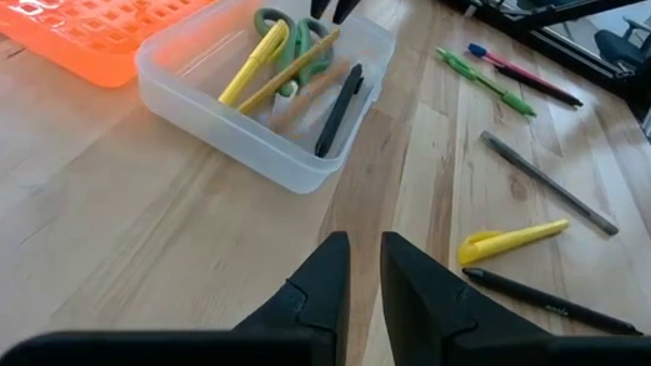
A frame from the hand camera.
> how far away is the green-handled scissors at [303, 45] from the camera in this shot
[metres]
It's roughly 0.346 m from the lens.
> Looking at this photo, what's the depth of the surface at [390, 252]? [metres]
About 0.092 m.
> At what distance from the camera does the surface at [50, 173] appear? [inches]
8.0 in.
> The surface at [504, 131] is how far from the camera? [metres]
It's 0.422 m away.
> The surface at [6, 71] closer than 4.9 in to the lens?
No
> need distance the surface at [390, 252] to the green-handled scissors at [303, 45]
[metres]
Looks like 0.289 m.
